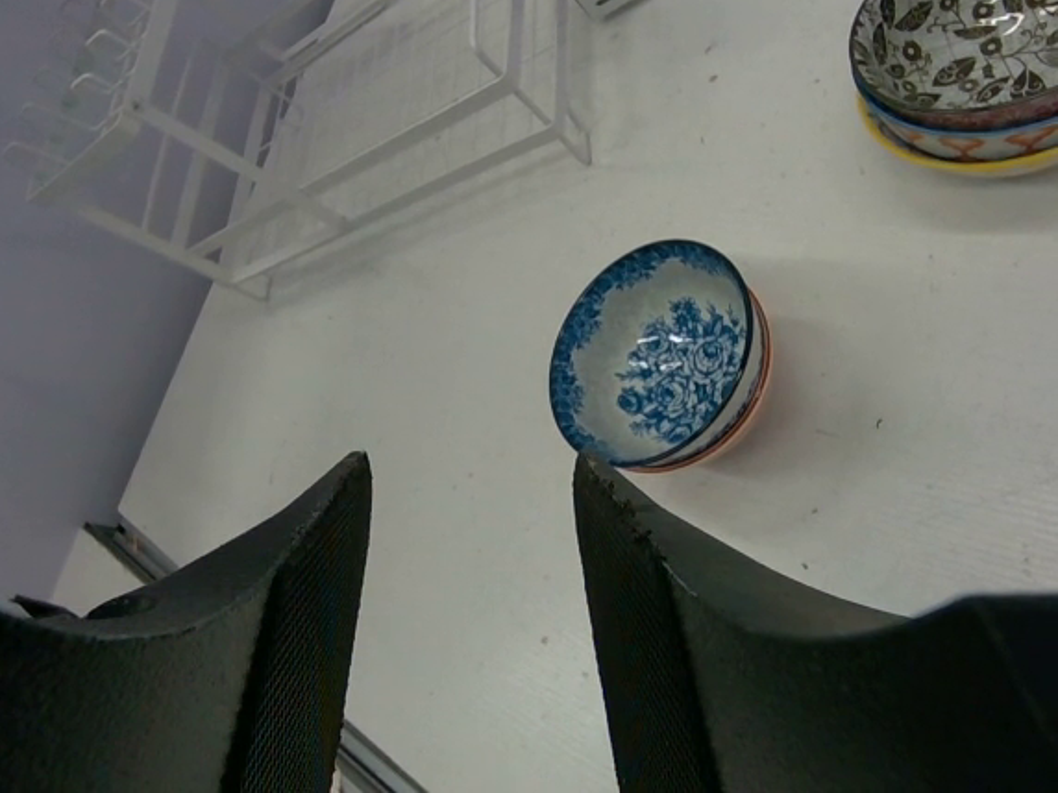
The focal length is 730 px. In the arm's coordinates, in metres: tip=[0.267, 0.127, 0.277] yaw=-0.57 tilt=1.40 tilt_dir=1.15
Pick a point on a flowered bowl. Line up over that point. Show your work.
Flowered bowl: pixel (653, 353)
Spot straight below the gripper: (842, 599)
Error right in the image ≈ -0.061 m
Error up in the image ≈ 0.131 m
Image right, in the arm's axes = (cos(yaw), sin(yaw)) = (cos(-0.57), sin(-0.57)) = (0.842, -0.540)
Image up, in the arm's axes = (-sin(yaw), cos(yaw)) = (0.540, 0.842)
Move = error right * image right + error up * image up = -0.061 * (0.842, -0.540) + 0.131 * (0.540, 0.842) = (0.019, 0.143) m
New position = tip + move = (0.267, 0.127) + (0.019, 0.143) = (0.286, 0.270) m
Length of the move = sqrt(0.019^2 + 0.143^2) = 0.144 m
Lined up to begin with (within 0.02 m)? 0.144 >= 0.02, so no
